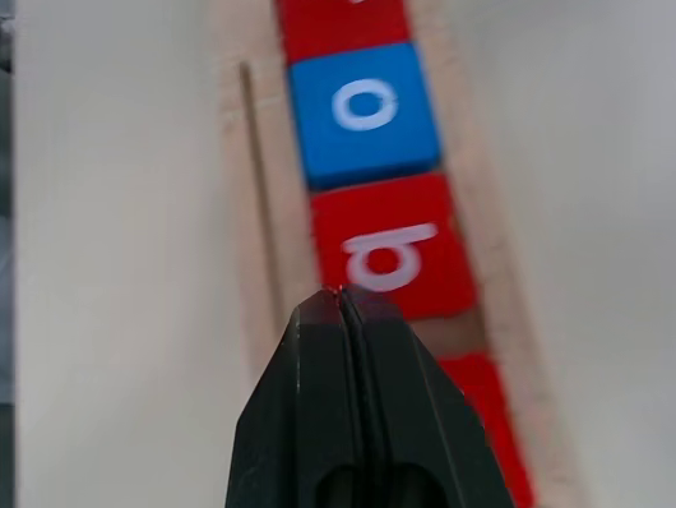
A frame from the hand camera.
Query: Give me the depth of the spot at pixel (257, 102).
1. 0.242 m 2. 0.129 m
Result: 2. 0.129 m
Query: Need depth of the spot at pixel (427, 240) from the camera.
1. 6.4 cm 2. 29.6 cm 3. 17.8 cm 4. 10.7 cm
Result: 4. 10.7 cm
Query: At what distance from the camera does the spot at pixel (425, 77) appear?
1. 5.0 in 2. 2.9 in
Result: 1. 5.0 in
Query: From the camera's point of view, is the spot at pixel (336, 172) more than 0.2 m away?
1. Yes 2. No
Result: 2. No
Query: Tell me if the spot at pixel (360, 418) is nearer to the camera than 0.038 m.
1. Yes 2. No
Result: 2. No
